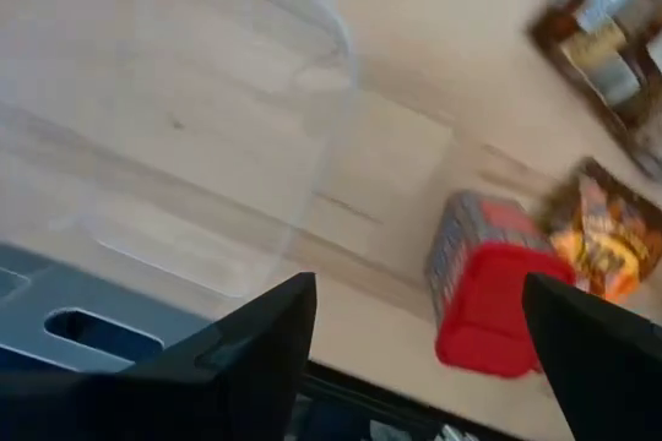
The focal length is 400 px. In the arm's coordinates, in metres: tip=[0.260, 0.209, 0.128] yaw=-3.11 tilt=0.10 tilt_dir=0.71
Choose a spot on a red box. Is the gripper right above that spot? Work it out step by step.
Red box: at (487, 300)
Spot straight below the gripper: (426, 154)
Gap right in the image ≈ 0.028 m
Gap up in the image ≈ -0.043 m
Image right, in the arm's axes = (cos(yaw), sin(yaw)) = (cos(-3.11), sin(-3.11)) = (-1.000, -0.032)
Image up, in the arm's axes = (-sin(yaw), cos(yaw)) = (0.032, -1.000)
Move = gap right * image right + gap up * image up = 0.028 * (-1.000, -0.032) + (-0.043) * (0.032, -1.000) = (-0.029, 0.042) m
New position = tip + move = (0.260, 0.209) + (-0.029, 0.042) = (0.231, 0.251) m
Length of the move = sqrt((-0.029)^2 + 0.042^2) = 0.051 m
Lined up (within 0.02 m)? 0.051 >= 0.02, so no
